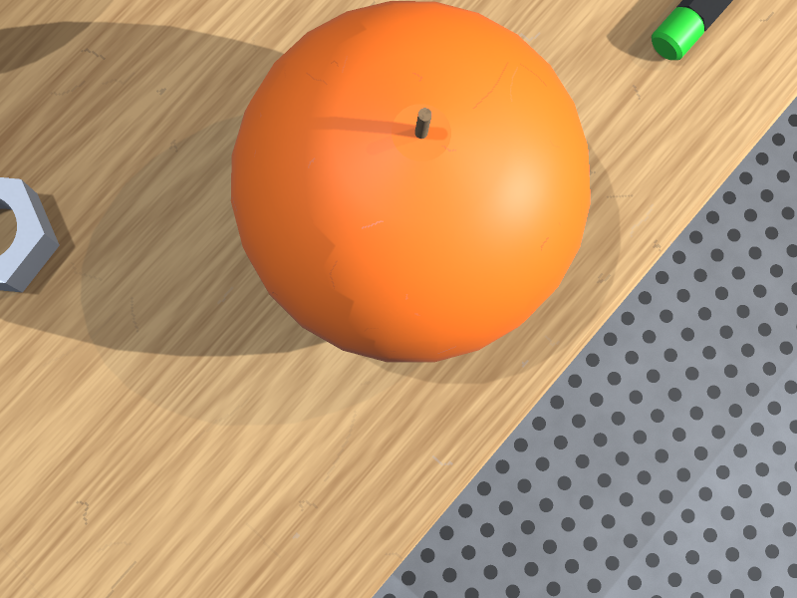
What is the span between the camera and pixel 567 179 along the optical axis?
0.693 ft

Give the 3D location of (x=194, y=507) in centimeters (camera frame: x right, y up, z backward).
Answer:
(-5.0, -5.1, -25.7)

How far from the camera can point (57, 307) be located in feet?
0.86

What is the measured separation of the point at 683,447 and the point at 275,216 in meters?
0.84

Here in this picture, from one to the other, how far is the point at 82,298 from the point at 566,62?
140 mm

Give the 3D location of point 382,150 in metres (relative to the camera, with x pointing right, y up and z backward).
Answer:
(-0.003, 0.028, -0.198)

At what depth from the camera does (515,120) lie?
0.668 ft

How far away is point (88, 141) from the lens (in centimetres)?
27.1

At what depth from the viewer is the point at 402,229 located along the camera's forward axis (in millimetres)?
199

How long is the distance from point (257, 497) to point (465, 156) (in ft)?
0.35

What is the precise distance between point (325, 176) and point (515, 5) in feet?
0.36

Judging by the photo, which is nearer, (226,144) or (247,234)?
(247,234)

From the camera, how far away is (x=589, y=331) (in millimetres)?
269

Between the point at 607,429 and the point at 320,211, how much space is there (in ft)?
2.70

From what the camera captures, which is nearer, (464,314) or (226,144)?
(464,314)

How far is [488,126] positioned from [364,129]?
2.4 cm

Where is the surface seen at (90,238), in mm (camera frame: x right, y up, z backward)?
(-78, 15, -267)

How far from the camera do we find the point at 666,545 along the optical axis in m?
0.97

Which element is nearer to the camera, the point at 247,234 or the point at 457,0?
the point at 247,234

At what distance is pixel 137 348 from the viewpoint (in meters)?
0.26

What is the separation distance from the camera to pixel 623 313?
1004 mm
